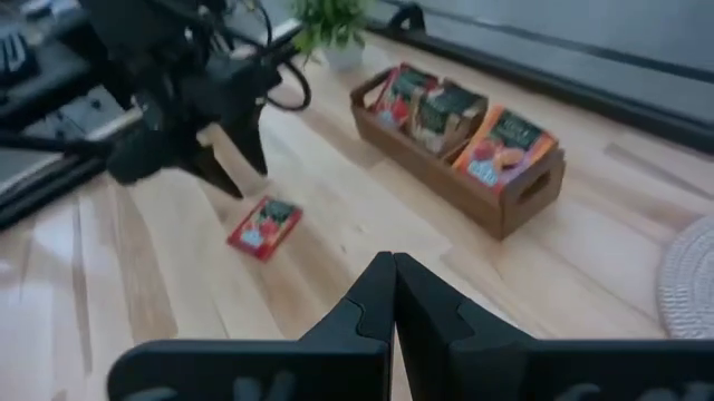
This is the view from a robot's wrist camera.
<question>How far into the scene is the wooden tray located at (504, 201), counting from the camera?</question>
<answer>29.9 centimeters.</answer>
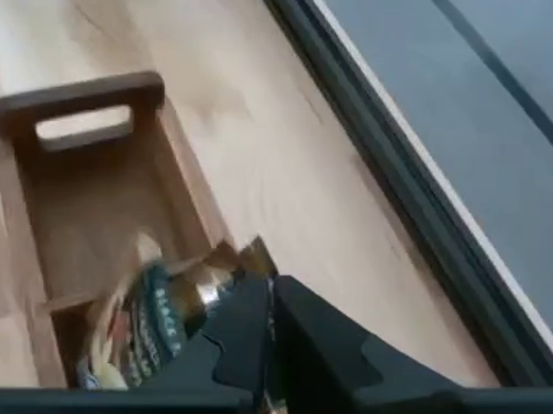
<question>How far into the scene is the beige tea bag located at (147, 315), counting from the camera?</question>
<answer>14.6 centimeters.</answer>
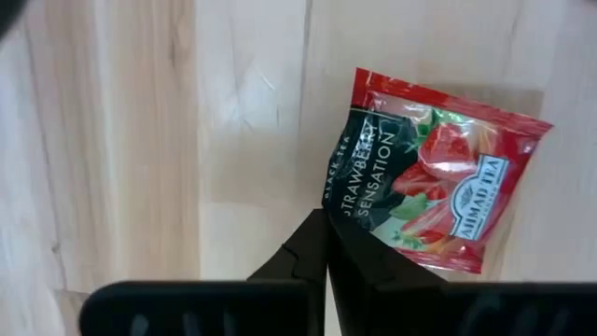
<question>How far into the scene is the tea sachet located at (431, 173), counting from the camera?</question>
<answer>10.3 centimeters.</answer>
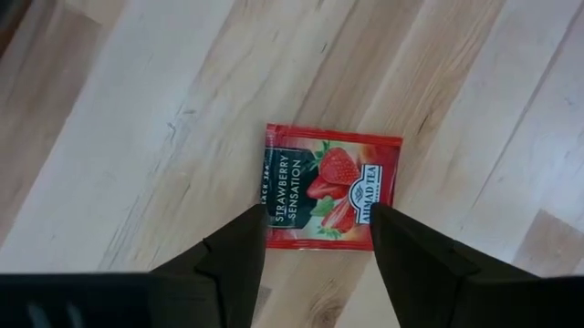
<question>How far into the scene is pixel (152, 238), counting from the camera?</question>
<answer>15.3 centimeters.</answer>
